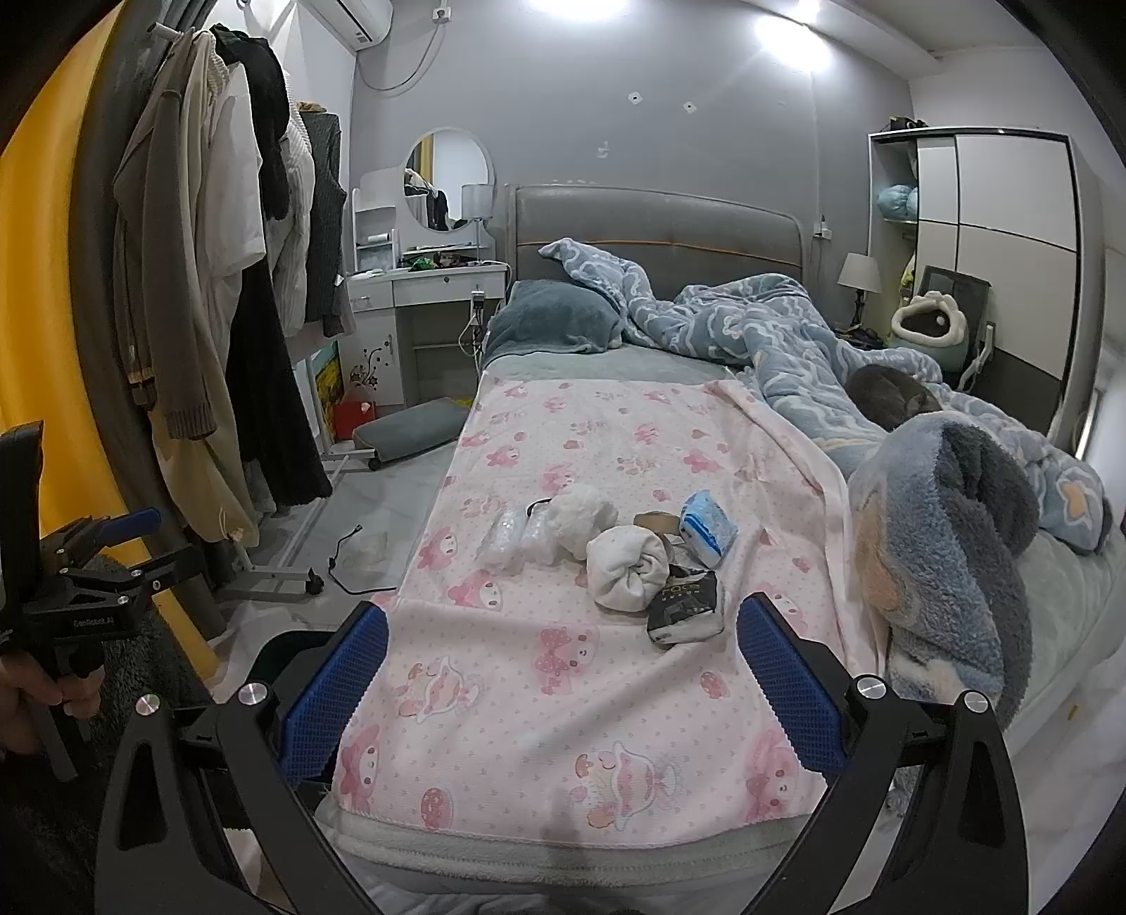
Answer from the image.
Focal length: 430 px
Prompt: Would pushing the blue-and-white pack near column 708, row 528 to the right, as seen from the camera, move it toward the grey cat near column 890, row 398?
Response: yes

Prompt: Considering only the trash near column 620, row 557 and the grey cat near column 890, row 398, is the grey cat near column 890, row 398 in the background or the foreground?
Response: the background

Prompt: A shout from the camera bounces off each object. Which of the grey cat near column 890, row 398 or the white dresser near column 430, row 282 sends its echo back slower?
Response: the white dresser

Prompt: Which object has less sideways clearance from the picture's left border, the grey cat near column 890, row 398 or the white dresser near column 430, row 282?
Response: the white dresser

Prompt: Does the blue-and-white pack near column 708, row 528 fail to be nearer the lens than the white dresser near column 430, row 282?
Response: no

